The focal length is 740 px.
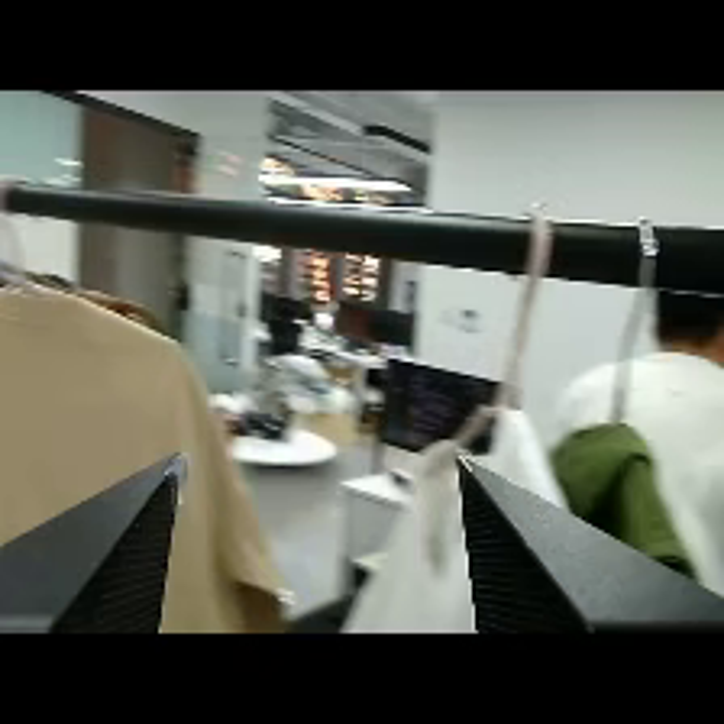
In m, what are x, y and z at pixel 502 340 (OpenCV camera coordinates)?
(1.130, -0.360, 4.447)

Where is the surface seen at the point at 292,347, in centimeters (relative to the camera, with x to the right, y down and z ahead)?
(-18.2, -45.0, 622.2)

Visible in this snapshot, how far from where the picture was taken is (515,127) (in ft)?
12.765

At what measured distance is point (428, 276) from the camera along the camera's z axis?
15.774ft

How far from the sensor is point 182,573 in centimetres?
77.9

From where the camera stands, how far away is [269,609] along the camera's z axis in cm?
86.8

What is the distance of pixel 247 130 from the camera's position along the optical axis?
16.832 feet

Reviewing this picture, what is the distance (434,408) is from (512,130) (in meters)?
1.650

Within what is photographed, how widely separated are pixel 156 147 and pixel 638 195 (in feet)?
10.256

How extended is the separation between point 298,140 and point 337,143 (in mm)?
278

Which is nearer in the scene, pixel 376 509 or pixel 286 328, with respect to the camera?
pixel 376 509

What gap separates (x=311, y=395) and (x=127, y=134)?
7.210 feet

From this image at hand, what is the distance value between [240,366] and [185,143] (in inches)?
64.52

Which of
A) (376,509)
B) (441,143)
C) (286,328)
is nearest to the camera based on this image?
(376,509)

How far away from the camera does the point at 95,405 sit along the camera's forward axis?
70.9cm

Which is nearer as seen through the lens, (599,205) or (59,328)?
(59,328)

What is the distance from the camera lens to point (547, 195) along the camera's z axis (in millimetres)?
3777

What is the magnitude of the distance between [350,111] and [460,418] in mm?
2686

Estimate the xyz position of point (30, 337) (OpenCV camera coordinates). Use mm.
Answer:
(-259, -58, 677)

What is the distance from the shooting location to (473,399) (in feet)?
10.598

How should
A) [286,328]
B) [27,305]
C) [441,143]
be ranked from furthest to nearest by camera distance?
[286,328]
[441,143]
[27,305]

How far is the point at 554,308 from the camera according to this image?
13.073 ft
